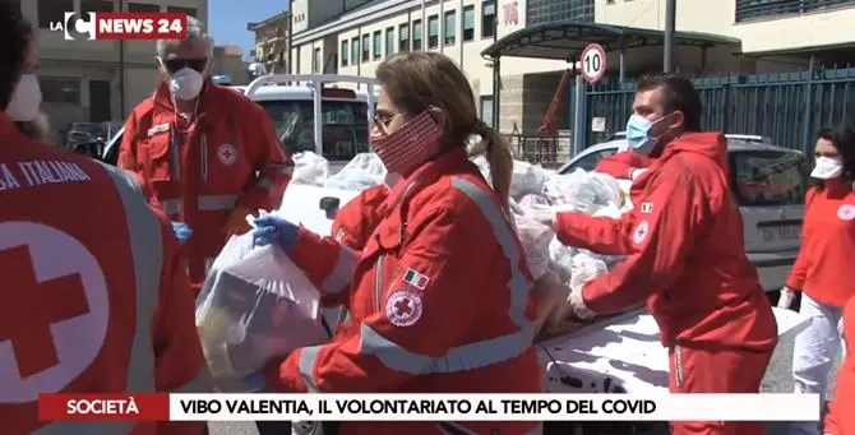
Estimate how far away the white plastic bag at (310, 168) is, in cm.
629.3
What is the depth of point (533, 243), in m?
3.45
